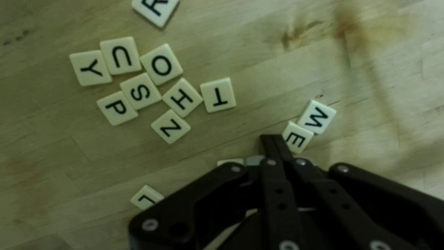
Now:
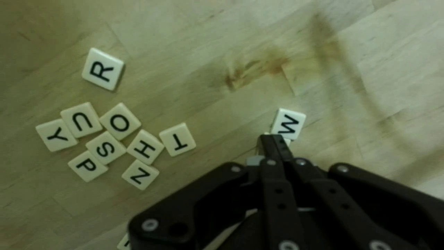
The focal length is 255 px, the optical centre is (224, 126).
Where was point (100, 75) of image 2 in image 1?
[151, 6]
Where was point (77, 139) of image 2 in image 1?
[112, 76]
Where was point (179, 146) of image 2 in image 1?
[219, 102]
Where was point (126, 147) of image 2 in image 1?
[162, 94]
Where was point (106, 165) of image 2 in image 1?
[137, 110]
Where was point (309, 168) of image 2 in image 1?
on the gripper
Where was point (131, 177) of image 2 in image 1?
[160, 128]
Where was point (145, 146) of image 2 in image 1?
[183, 96]
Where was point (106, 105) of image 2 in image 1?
[150, 44]
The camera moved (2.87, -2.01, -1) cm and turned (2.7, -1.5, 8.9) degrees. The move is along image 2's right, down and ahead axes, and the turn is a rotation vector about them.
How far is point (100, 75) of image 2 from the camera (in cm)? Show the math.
Same point in image 1: (151, 6)
Lens distortion: small
With the camera's turn undone = (151, 6) rotated by (-2.7, 1.5, -8.9) degrees = (143, 33)
Disparity in x = 143 - 100 = 43 px
Pixels from centre = 143 - 224 = -81 px
Depth = (focal length × move right - pixels from centre × move ahead) / disparity = (255 × 2.87 - (-81) × (-1)) / 43 = (731.85 - 81) / 43 = 650.85 / 43 = 15.1 cm
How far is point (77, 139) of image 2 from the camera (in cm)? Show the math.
Same point in image 1: (112, 76)
Lens distortion: small
With the camera's turn undone = (112, 76) rotated by (-2.7, 1.5, -8.9) degrees = (115, 106)
Disparity in x = 115 - 77 = 38 px
Pixels from centre = 115 - 224 = -109 px
Depth = (focal length × move right - pixels from centre × move ahead) / disparity = (255 × 2.87 - (-109) × (-1)) / 38 = (731.85 - 109) / 38 = 622.85 / 38 = 16.4 cm
